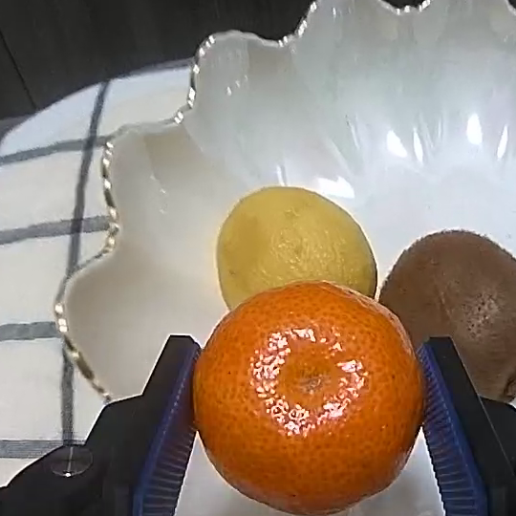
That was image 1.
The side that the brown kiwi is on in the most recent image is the right.
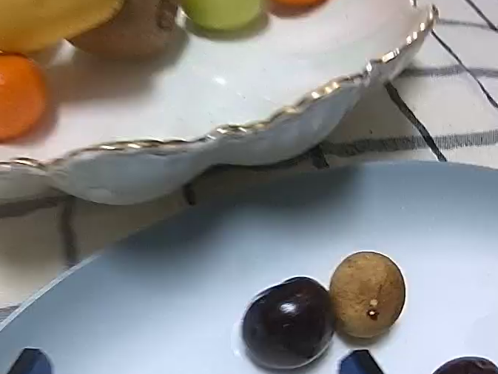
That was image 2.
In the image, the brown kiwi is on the left.
